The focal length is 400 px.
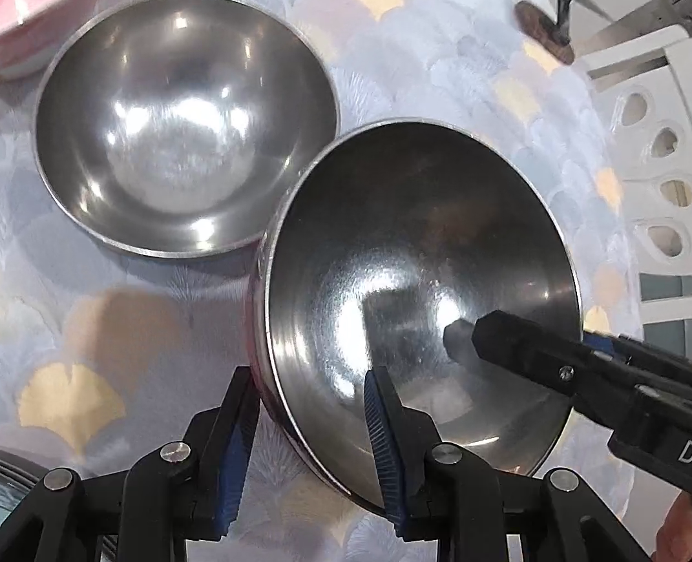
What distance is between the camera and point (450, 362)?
0.150 m

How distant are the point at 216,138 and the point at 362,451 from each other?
13.9 cm

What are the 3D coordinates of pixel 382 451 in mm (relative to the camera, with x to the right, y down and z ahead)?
(9, 41, 90)

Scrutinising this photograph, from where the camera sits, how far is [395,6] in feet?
0.783

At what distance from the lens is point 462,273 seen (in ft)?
0.493

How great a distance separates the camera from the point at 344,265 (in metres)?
0.139

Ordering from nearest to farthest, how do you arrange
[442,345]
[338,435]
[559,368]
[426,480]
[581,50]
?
[426,480] → [559,368] → [338,435] → [442,345] → [581,50]

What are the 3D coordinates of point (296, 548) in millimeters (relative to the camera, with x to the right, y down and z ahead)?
(-23, 144, 177)

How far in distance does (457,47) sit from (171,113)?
221 mm

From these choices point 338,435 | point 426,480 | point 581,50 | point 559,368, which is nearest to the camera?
point 426,480

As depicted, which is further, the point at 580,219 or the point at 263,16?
the point at 580,219

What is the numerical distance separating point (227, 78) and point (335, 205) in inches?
3.28

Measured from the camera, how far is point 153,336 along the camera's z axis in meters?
0.163

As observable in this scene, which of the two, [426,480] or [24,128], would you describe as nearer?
[426,480]

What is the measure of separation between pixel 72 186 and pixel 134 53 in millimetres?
63

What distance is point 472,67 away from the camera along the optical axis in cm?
26.2

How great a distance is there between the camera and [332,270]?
0.136 meters

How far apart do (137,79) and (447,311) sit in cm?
16.0

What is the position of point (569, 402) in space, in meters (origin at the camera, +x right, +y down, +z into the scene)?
(0.071, 0.038, 0.106)

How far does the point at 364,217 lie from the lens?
0.444 feet

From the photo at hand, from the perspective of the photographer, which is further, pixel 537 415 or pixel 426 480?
pixel 537 415

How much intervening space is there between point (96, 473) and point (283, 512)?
9.6 centimetres

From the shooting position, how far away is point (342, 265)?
0.138 meters
